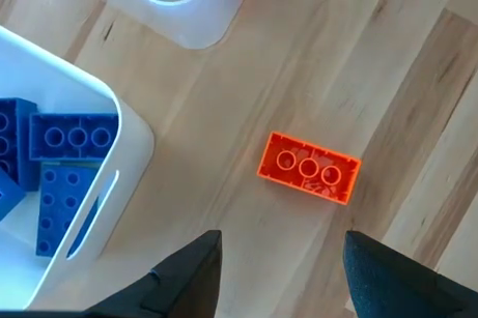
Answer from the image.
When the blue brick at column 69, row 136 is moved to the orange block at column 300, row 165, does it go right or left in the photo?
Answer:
right
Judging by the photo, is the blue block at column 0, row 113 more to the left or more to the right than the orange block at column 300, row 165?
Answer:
left
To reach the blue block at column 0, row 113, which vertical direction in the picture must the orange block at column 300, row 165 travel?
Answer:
up
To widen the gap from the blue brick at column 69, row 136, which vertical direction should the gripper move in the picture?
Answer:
down
